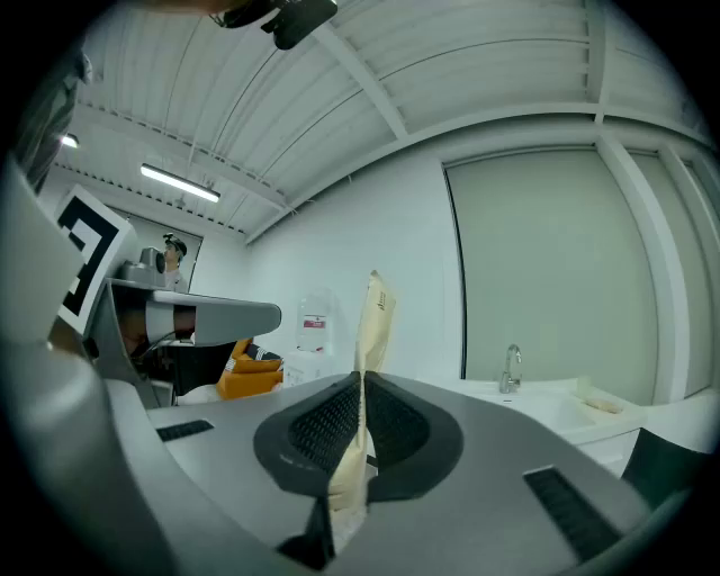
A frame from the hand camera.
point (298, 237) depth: 2.22 meters
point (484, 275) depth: 1.00 meters
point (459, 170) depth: 1.24 meters
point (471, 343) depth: 0.95 meters
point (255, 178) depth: 1.94 meters
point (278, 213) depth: 2.53 meters
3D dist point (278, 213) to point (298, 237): 0.82 meters
